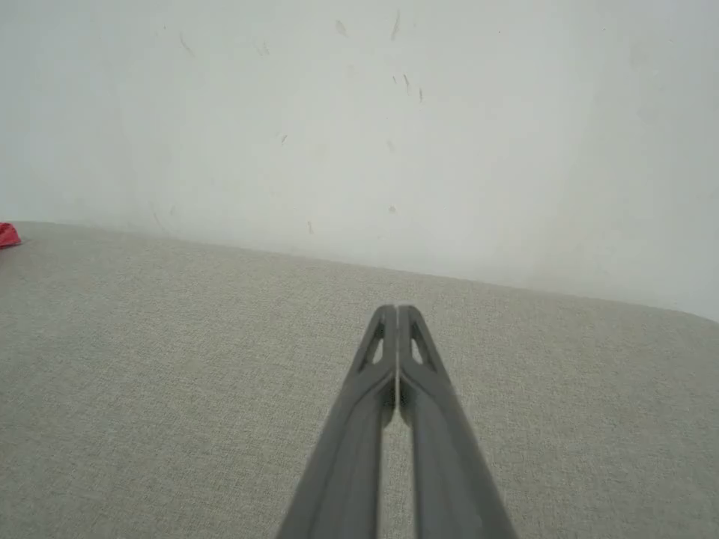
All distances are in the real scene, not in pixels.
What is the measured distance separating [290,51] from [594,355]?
0.458m

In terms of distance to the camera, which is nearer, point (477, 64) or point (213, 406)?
point (213, 406)

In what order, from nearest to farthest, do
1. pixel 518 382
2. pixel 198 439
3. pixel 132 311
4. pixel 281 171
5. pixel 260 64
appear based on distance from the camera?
pixel 198 439 < pixel 518 382 < pixel 132 311 < pixel 260 64 < pixel 281 171

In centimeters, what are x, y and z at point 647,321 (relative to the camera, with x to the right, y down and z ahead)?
(32.5, 5.9, 38.2)

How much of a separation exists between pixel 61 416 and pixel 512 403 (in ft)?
1.052

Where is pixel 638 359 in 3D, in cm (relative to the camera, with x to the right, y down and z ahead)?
(26.6, 8.7, 32.4)

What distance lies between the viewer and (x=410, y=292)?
403 millimetres

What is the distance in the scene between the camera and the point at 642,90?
350mm

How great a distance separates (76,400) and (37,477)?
0.055 meters

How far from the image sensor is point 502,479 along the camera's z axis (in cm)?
22.5

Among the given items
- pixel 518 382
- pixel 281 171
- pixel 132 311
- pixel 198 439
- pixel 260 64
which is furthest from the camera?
pixel 281 171

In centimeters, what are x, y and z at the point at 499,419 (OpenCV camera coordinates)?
(10.2, 11.0, 26.1)

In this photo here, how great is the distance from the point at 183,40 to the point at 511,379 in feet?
1.701

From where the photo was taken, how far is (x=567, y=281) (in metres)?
0.504

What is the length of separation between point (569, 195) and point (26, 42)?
0.736 meters

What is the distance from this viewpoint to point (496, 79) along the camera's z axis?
0.385m

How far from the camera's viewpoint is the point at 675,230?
0.419 meters

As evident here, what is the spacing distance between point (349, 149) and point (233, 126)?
0.516ft

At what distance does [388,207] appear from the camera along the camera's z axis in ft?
1.676

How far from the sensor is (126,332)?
336mm

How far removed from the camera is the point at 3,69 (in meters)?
0.539

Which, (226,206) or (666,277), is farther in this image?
(226,206)

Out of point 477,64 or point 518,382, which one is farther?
point 477,64
